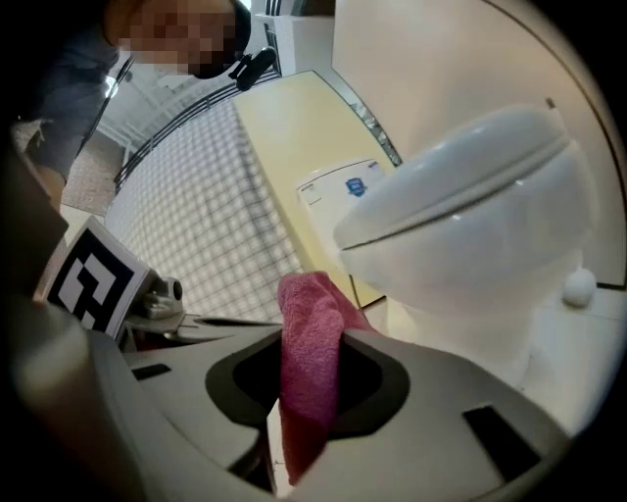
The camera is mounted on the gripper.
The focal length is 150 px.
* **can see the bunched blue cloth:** false
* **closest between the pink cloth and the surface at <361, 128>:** the pink cloth
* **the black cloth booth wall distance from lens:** not in this picture
